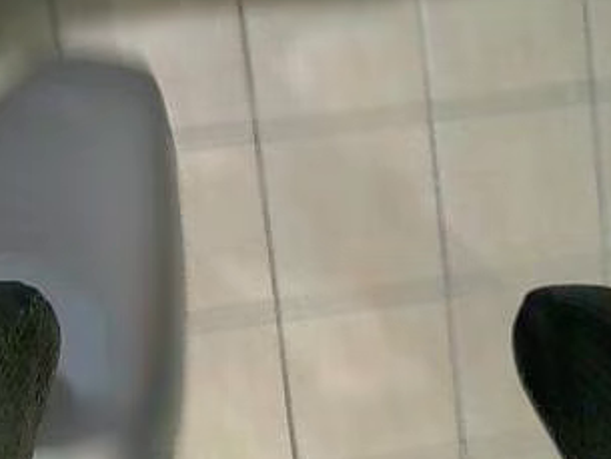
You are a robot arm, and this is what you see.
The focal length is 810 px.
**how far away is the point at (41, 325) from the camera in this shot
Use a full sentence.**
The depth of the point at (41, 325) is 9.8 cm.

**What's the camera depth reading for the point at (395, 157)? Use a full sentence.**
From where the picture was taken, the point at (395, 157) is about 79.1 cm away.

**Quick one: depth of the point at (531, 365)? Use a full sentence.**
The camera sees the point at (531, 365) at a depth of 10.4 cm.

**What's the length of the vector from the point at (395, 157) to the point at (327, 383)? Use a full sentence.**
Measured in 3D, the distance from the point at (395, 157) to the point at (327, 383) is 23.0 cm.

